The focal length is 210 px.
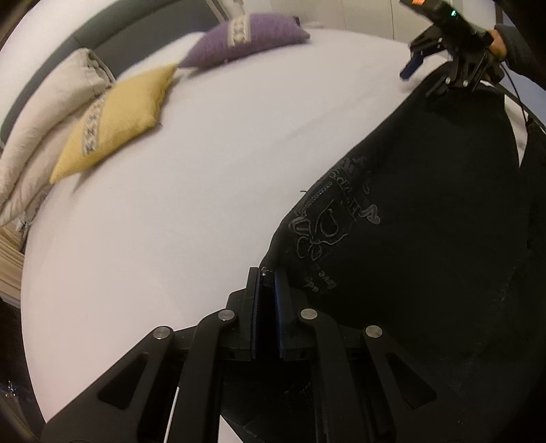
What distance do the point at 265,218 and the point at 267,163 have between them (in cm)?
7.2

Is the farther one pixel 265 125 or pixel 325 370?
pixel 265 125

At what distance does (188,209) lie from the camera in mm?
236

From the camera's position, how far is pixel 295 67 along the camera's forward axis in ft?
1.181

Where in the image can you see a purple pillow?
(246,37)

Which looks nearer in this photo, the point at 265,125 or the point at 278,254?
the point at 278,254

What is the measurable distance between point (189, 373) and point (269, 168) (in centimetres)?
21.3

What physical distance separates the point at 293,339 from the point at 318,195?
9.8 cm

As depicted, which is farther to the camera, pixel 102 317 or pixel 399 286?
pixel 102 317

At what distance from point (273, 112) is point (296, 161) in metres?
0.115

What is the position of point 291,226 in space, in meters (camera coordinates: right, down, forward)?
(0.015, 0.003, 0.133)

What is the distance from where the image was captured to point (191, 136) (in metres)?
0.313

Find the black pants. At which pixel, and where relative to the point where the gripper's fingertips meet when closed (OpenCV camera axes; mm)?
[427, 222], offset (133, -34, 10)

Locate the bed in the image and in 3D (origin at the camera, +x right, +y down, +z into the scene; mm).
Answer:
(205, 170), at (-80, -65, 259)

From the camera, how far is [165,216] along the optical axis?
0.796ft

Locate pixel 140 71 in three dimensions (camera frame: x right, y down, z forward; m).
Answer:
(-0.667, -0.788, 0.749)

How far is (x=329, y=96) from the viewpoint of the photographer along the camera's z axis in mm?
275

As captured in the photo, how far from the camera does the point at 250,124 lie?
0.283 m

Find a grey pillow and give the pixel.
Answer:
[51,112]

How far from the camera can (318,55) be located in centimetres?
37.5

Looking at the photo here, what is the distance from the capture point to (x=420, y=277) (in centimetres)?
12.5

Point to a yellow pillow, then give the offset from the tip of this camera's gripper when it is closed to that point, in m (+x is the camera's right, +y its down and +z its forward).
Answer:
(113, 123), offset (-0.339, -0.250, 0.205)
